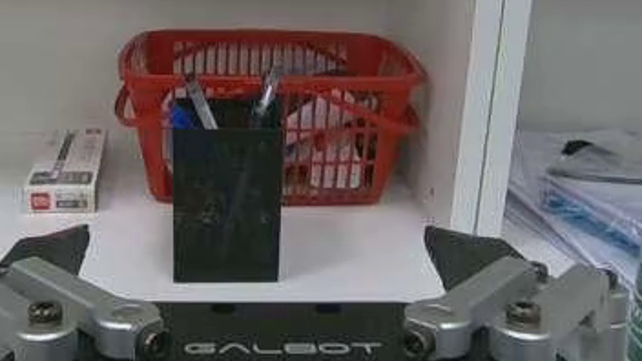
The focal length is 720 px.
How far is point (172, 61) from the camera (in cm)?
71.4
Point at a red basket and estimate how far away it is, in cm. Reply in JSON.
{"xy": [347, 84], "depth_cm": 55.1}
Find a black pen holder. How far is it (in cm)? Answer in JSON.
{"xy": [228, 166], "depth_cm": 46.1}
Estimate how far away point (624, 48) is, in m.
0.734
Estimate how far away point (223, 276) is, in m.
0.482
